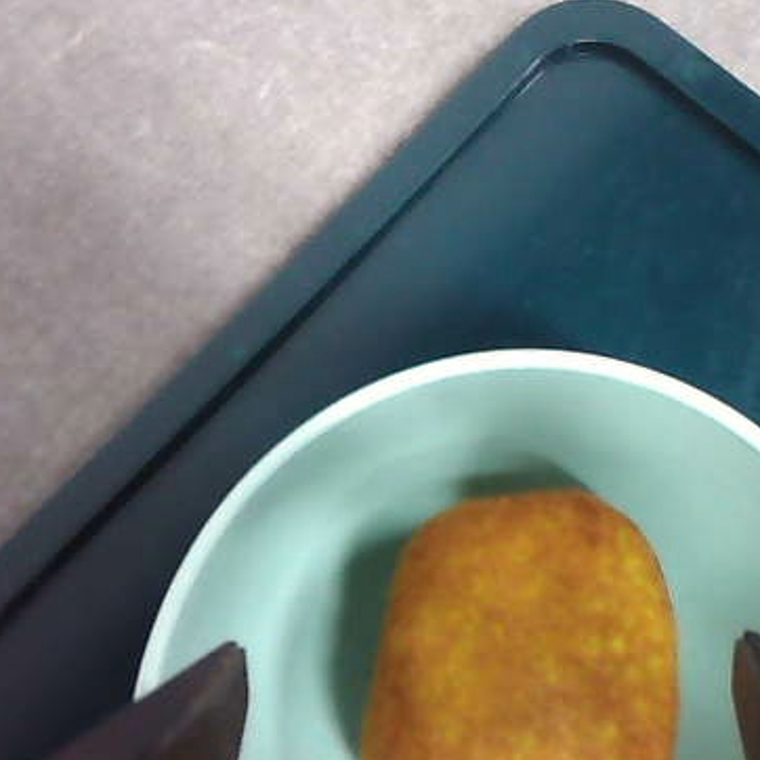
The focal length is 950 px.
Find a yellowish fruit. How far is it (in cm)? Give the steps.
Location: (521, 693)
Edge pixels: (379, 661), (676, 720)
Apparent span = sqrt((676 - 379)**2 + (720 - 661)**2) = 303 px
True span ~ 5.2 cm
Distance from the camera = focal length * true span / apparent span = 950 * 5.2 / 303 = 16.3 cm
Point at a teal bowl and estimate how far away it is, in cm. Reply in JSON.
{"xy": [229, 563], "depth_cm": 15.4}
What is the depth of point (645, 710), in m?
0.159
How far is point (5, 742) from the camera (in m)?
0.190
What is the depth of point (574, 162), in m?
0.232
